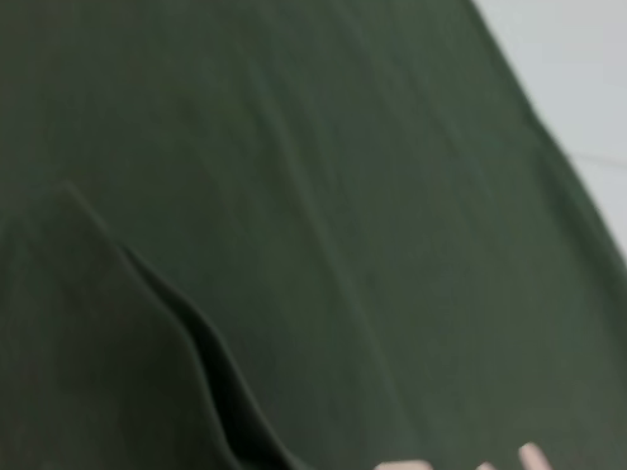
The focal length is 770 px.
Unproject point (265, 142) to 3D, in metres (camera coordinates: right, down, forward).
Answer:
(-0.023, -0.045, 0.371)

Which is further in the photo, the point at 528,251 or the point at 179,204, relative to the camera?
the point at 528,251

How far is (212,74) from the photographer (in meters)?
0.38

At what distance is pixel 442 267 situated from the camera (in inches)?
15.63

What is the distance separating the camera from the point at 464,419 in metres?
0.35

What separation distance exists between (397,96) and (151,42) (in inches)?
6.40

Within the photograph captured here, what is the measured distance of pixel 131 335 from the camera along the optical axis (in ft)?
0.88

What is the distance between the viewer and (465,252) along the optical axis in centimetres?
41.6

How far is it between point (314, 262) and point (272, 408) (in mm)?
78

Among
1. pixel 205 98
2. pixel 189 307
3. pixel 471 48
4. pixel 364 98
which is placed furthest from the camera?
pixel 471 48

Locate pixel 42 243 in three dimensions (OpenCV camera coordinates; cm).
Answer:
(-9.6, 0.3, 26.9)

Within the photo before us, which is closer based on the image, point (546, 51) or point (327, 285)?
point (327, 285)

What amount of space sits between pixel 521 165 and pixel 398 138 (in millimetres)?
105

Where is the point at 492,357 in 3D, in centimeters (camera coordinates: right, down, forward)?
(8.6, 6.0, 38.1)

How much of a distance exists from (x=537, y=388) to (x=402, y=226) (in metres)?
0.10

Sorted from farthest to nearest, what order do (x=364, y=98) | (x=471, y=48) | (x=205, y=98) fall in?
(x=471, y=48) > (x=364, y=98) > (x=205, y=98)

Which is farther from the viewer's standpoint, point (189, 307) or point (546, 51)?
point (546, 51)

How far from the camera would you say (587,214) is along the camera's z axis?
1.674 ft

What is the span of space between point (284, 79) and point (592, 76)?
0.36 meters

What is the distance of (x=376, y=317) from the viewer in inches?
13.73

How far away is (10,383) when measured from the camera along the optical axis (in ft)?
0.77

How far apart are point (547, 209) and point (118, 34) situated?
0.925 ft

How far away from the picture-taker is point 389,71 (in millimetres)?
475
